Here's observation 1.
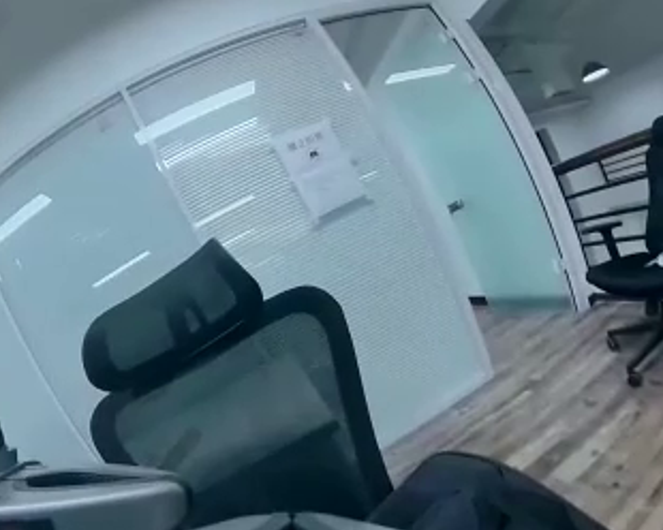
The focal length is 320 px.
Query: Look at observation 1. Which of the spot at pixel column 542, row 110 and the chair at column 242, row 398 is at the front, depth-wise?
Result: The chair at column 242, row 398
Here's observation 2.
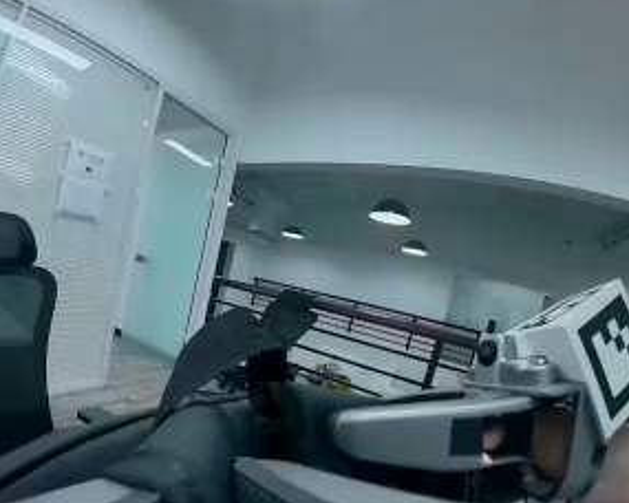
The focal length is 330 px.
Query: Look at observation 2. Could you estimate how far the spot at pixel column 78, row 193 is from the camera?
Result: 1.69 meters
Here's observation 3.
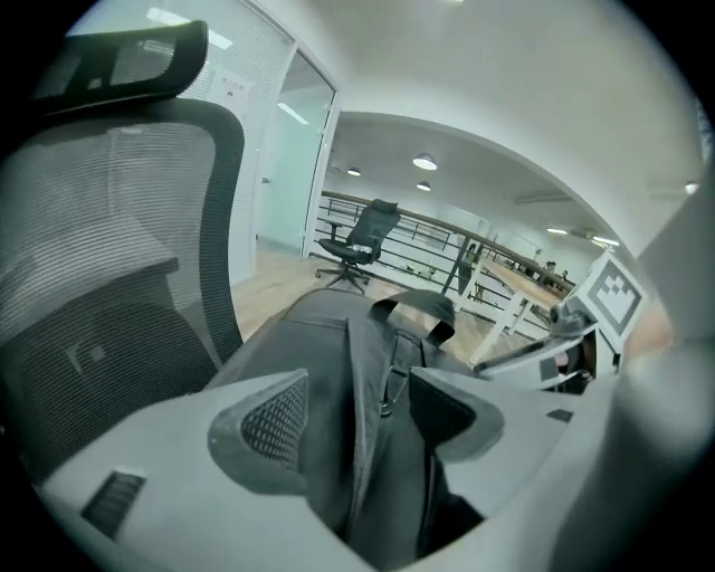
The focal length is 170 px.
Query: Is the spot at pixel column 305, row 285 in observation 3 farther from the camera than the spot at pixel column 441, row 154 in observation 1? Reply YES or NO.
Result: NO
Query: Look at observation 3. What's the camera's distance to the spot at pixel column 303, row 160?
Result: 1.82 meters
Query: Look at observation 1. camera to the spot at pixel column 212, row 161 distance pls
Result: 1.56 meters
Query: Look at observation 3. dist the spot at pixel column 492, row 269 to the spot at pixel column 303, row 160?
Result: 2.52 meters
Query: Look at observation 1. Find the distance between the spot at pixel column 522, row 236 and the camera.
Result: 2.30 meters
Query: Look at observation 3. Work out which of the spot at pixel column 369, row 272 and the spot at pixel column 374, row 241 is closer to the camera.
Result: The spot at pixel column 374, row 241
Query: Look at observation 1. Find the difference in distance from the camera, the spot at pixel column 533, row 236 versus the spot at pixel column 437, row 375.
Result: 0.54 meters
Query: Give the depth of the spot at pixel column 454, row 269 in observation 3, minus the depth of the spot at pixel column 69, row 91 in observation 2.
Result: 0.44 meters
